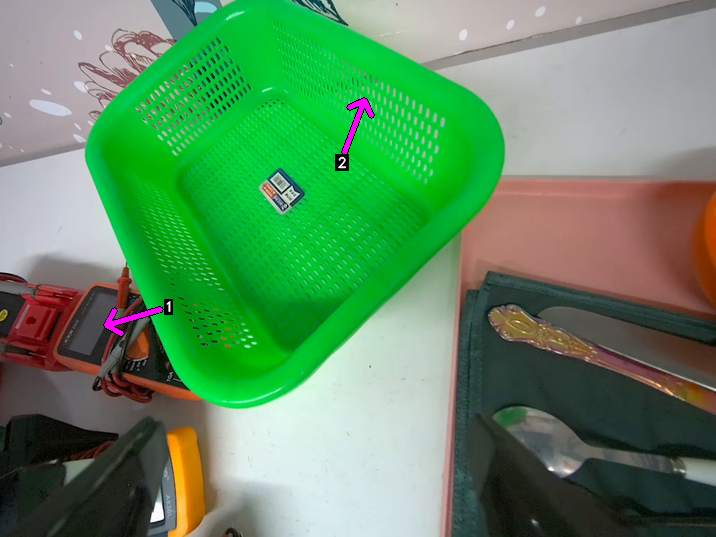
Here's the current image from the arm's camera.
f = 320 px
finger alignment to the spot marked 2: right by 5 centimeters, then up by 7 centimeters
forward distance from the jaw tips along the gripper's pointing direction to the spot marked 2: 27 centimeters
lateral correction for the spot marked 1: left by 21 centimeters
